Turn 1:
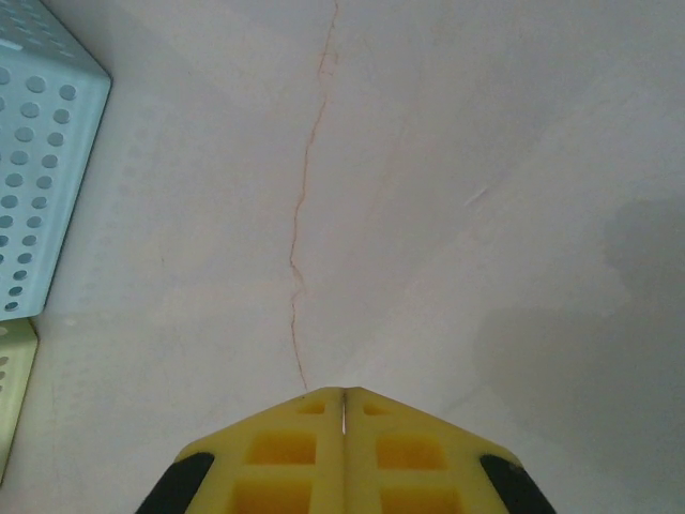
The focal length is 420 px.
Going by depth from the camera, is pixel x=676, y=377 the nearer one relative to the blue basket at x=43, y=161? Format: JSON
{"result": true}

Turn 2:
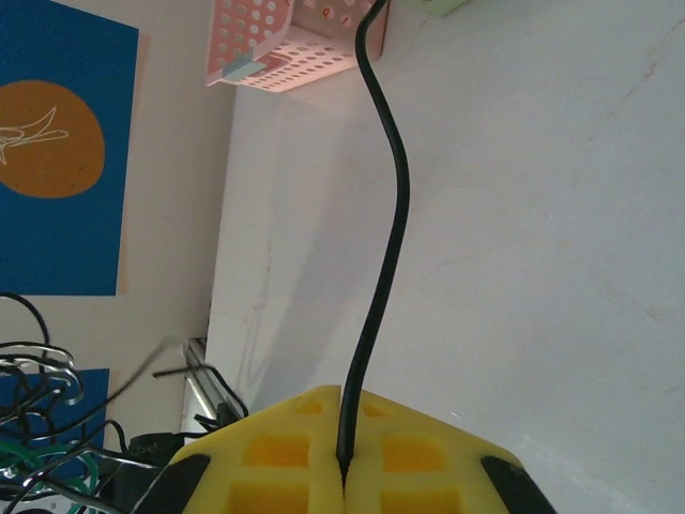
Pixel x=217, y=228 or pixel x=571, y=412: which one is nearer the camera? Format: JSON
{"result": "pixel x=571, y=412"}

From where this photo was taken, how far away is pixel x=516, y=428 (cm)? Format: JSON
{"result_cm": 21}

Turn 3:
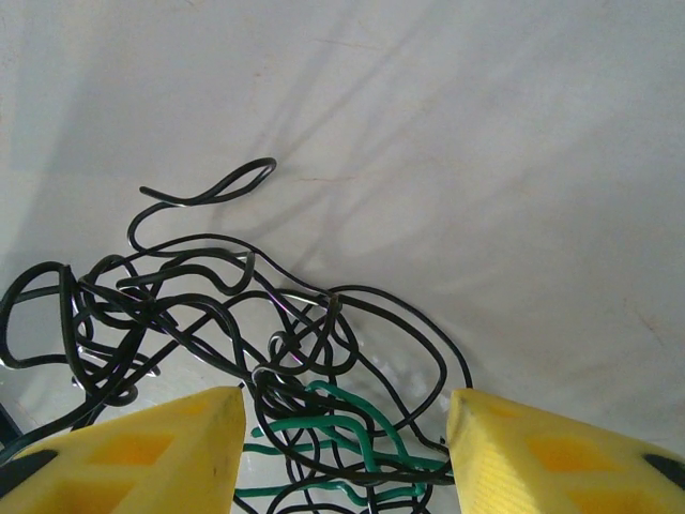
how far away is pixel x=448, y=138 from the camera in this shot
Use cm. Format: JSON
{"result_cm": 12}

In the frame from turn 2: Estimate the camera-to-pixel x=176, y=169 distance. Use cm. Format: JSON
{"result_cm": 69}

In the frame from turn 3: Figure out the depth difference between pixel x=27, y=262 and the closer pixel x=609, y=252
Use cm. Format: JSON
{"result_cm": 17}

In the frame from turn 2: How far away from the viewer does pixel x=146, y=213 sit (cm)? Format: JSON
{"result_cm": 68}

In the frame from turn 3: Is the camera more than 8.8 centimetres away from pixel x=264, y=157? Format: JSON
{"result": true}

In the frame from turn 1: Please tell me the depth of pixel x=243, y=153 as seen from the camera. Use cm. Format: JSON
{"result_cm": 18}

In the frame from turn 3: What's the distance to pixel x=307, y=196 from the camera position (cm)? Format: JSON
{"result_cm": 15}

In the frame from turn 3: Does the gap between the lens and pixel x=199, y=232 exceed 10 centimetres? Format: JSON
{"result": true}

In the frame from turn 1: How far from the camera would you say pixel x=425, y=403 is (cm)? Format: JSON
{"result_cm": 13}

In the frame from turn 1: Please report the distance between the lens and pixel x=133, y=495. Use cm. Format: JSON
{"result_cm": 24}

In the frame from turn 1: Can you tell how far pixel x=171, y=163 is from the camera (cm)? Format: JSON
{"result_cm": 21}

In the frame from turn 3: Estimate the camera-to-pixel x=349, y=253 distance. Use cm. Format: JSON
{"result_cm": 14}

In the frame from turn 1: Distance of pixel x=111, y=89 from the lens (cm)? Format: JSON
{"result_cm": 25}

